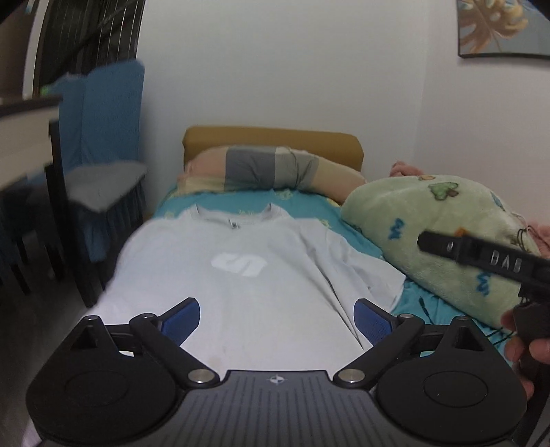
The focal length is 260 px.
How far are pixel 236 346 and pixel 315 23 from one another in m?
1.340

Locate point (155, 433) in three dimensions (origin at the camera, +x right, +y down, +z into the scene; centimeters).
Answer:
(-2.5, 4.0, 3.7)

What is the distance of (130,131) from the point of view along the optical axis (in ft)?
2.914

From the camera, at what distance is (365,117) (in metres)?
1.144

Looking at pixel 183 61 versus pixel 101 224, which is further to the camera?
pixel 183 61

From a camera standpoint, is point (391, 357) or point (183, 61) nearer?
point (391, 357)

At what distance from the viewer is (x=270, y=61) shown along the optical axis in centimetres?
98.9

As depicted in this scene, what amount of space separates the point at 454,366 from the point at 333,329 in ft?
0.962

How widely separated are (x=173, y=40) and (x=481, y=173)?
1.490 metres

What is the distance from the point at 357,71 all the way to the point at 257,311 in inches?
48.29

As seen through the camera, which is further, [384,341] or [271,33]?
[271,33]

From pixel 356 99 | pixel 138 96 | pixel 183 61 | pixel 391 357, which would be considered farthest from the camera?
pixel 356 99

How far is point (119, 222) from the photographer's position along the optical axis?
2.715 feet

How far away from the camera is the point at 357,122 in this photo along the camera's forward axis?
1.155 m

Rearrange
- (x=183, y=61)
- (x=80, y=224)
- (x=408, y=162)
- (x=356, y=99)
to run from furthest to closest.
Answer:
(x=408, y=162), (x=356, y=99), (x=183, y=61), (x=80, y=224)

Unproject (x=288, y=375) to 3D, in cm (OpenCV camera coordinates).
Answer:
(0.3, 3.6, 6.0)

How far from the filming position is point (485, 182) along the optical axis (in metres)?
0.730

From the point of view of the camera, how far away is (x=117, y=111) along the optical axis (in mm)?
852

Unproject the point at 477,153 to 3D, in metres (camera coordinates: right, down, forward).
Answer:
(0.800, -0.344, 0.752)

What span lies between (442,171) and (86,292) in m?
1.593

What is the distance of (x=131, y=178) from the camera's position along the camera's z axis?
88.1cm

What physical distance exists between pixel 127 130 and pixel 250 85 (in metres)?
0.599

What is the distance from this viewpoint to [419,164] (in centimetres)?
117.9
